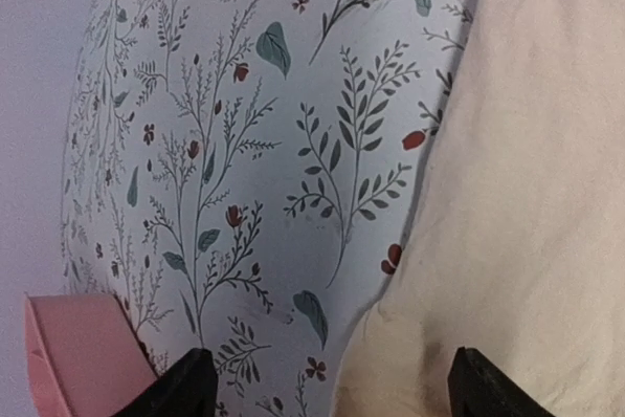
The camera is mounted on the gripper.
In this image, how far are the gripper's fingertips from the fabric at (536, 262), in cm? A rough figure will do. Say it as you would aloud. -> seven centimetres
